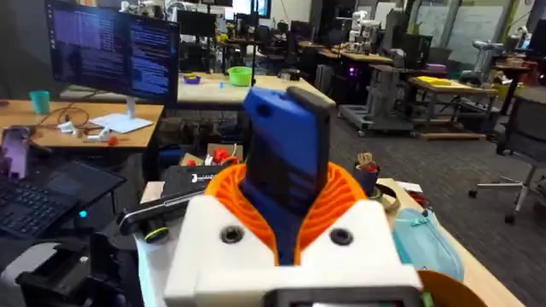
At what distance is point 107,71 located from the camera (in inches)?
58.12

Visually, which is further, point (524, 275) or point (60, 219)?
point (524, 275)

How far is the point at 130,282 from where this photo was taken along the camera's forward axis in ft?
0.913

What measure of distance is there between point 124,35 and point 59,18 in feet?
1.040

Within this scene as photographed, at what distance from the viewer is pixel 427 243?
0.650 m

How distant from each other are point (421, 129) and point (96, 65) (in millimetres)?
3707

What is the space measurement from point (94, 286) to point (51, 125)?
1.493 metres

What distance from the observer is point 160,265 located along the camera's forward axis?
0.859 feet

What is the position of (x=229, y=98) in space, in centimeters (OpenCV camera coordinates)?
(-32.8, -35.0, 215.3)

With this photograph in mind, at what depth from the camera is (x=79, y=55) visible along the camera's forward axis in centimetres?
146.8

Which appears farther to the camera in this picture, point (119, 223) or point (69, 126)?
point (69, 126)

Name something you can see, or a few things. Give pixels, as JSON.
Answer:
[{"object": "screwdriver", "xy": [286, 162]}]

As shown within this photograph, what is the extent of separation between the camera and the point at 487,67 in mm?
4181

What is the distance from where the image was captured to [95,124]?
1.534m

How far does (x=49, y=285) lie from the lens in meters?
0.313

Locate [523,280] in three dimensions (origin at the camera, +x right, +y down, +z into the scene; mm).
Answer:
(1413, 752, 1785)

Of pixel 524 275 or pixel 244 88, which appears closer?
pixel 524 275

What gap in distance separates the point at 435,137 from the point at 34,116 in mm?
3892
